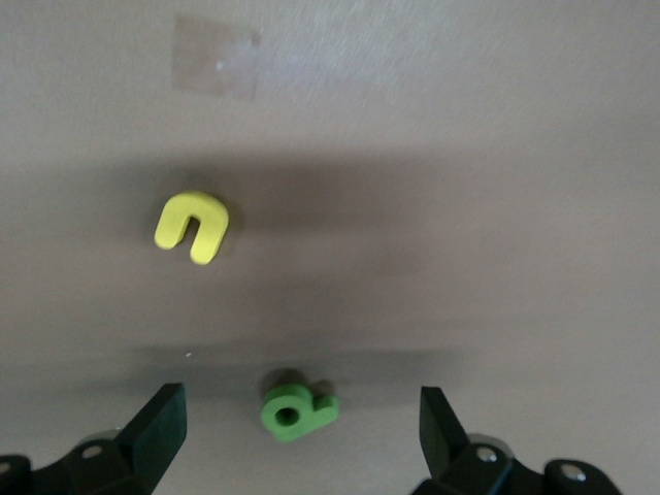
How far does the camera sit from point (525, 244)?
~16.4 cm.
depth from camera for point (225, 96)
~14.3 cm.
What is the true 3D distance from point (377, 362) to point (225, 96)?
~12.7 cm.
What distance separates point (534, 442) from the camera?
~19.6 cm.
